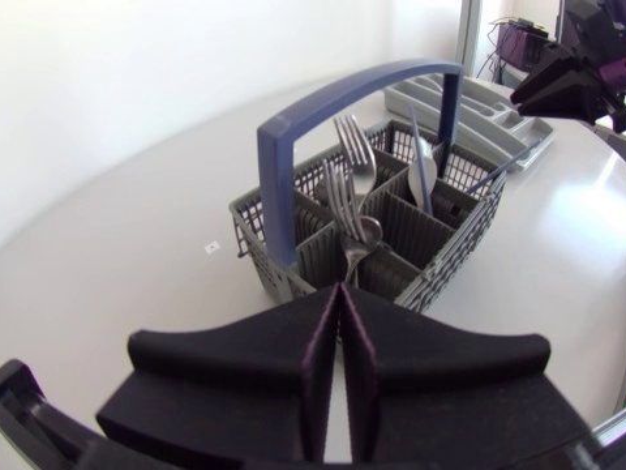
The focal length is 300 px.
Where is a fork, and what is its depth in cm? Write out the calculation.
Location: (355, 142)
Edge pixels: (348, 115), (368, 194)
Apparent size = √((368 − 348)² + (194 − 115)²) = 81 px
Actual size ≈ 5.7 cm
Distance = focal length × actual size ÷ apparent size = 300 × 5.7 ÷ 81 = 21.1 cm
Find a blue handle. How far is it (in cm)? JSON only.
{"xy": [329, 99], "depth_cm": 13.9}
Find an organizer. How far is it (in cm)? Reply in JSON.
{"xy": [407, 269], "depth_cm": 19.1}
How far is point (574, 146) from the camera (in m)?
0.555
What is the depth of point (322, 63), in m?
0.784
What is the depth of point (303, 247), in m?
0.194
